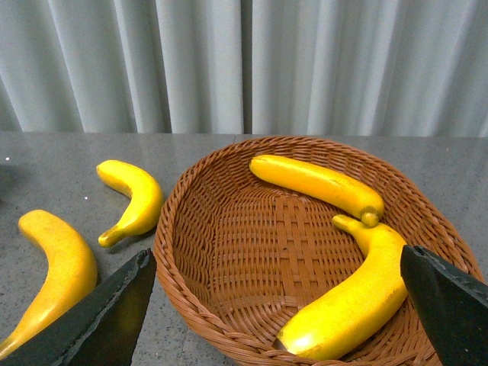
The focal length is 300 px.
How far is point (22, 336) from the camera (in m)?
0.209
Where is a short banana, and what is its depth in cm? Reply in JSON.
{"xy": [70, 281], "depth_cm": 24.9}
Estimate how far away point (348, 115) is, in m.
0.644
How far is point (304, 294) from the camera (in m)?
0.271
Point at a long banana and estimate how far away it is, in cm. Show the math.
Pixel: (316, 181)
Endpoints: (313, 196), (325, 168)
Span in the image = √((325 − 313)² + (196 − 168)²) = 30 px
True span ≈ 3.8 cm
Distance from the camera = focal length × true span ÷ span in the image = 300 × 3.8 ÷ 30 = 38.0 cm
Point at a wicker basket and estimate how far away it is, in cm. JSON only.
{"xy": [248, 249], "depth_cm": 31.9}
